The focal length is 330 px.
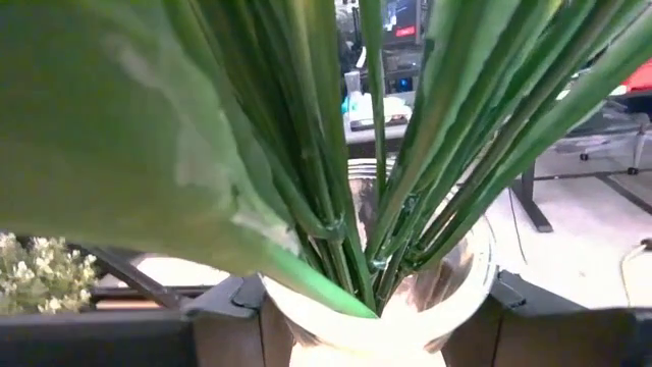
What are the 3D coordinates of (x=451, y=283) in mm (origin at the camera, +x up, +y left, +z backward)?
(-23, -28, -77)

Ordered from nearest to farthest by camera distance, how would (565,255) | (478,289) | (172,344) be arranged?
(172,344)
(478,289)
(565,255)

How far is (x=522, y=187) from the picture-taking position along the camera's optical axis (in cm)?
257.8

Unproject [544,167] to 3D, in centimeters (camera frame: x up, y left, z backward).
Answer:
(14.3, -190.9, -296.0)

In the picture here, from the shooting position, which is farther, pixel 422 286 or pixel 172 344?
pixel 422 286

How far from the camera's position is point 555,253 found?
6.234 feet

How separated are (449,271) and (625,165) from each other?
3512mm

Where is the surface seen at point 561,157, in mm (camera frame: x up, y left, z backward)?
(246, -2166, -3102)

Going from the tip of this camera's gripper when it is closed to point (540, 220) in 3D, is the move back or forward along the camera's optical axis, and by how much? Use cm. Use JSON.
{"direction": "forward", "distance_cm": 211.7}

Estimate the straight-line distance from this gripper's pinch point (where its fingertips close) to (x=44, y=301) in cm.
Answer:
50.3

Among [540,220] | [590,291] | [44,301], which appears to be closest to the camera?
[44,301]

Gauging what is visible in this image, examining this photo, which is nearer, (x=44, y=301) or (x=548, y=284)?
(x=44, y=301)

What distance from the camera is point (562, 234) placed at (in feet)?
6.69

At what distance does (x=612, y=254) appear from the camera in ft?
5.92

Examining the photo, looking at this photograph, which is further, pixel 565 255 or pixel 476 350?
pixel 565 255

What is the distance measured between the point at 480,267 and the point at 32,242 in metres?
0.60

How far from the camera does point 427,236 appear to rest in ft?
0.27

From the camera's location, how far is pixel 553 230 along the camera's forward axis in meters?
2.10

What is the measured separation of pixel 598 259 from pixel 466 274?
7.405 ft

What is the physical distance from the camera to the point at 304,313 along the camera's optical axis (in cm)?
6.6

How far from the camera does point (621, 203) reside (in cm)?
223.6

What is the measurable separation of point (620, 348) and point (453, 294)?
3.5 cm

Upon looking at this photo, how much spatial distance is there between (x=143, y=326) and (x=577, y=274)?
2.17 metres

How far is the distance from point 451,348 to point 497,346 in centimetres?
2.0

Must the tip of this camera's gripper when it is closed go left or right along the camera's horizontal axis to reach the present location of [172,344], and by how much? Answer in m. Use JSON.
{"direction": "left", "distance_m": 0.028}

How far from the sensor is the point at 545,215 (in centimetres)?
227.6

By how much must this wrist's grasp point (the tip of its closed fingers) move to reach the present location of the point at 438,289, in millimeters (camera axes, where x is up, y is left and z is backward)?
(-8, -16, 25)
